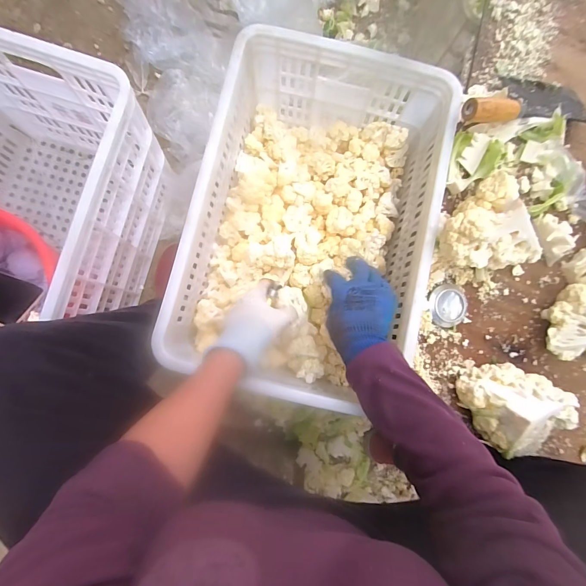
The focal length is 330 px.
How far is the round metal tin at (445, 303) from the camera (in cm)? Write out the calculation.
Endpoints: (447, 283), (447, 328)
Actual size ≈ 6.7 cm
Size in pixels = 328 - 283 = 45 px
Depth = focal length × actual size / size in pixels = 330 × 6.7 / 45 = 49.1 cm
